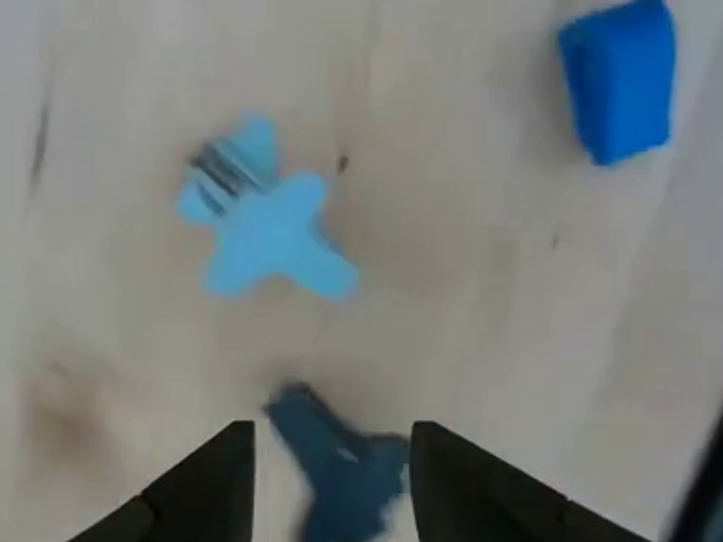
**Tell me the along-axis distance from the gripper's tips to the light blue stapler remover at pixel x=264, y=234. I need it in centimeters. Don't use digits.**
five centimetres

**Please report the left/right offset of the dark blue stapler remover at pixel x=340, y=498 from the gripper. I need it in centimeters. Don't use digits.**
right one centimetre

**8 centimetres forward along the gripper axis — would that still leave it short of the dark blue stapler remover at pixel x=340, y=498?**
no

**What vertical correction in the tool frame aligns the tool tip with the light blue stapler remover at pixel x=264, y=234? I need it in centimeters. Don't use digits.**
up three centimetres

**Would lining up on the light blue stapler remover at pixel x=264, y=234 mean heading right?**
no

